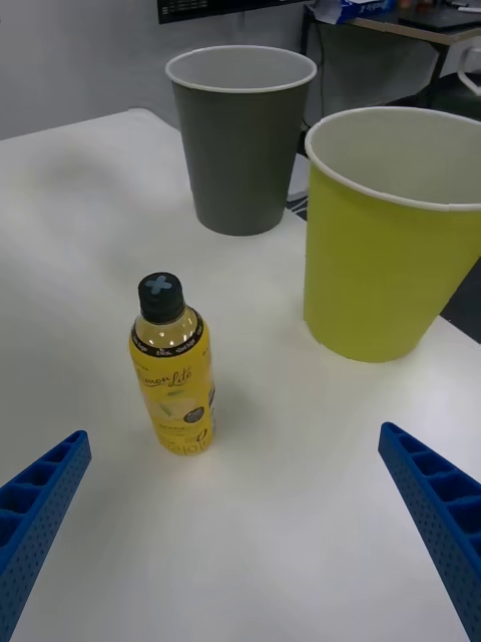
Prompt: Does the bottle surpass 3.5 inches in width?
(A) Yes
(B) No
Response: B

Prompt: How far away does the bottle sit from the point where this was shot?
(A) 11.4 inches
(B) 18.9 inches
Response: A

